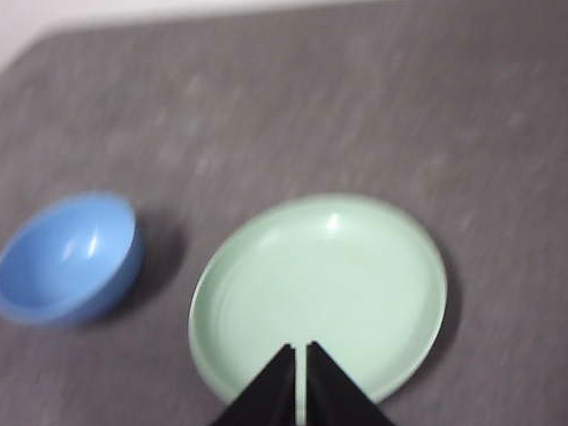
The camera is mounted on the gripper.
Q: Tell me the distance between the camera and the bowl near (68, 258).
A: 51.5 centimeters
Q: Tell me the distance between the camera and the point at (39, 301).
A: 47.3 centimeters
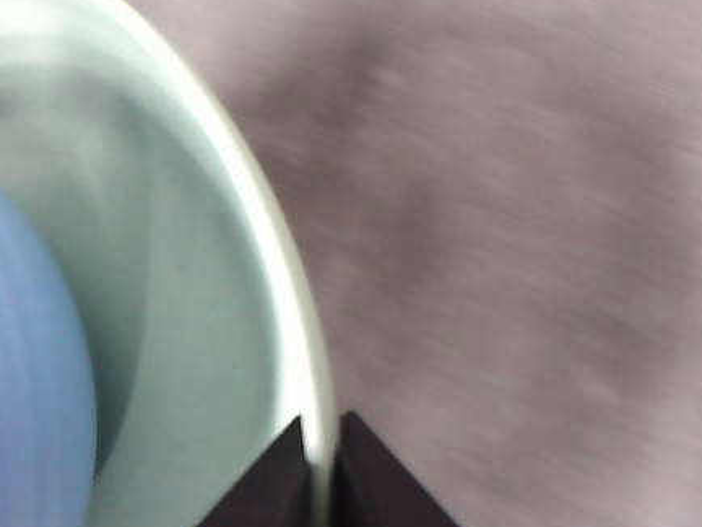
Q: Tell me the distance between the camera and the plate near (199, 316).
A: 14.0 centimeters
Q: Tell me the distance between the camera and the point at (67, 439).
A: 12.3 centimeters
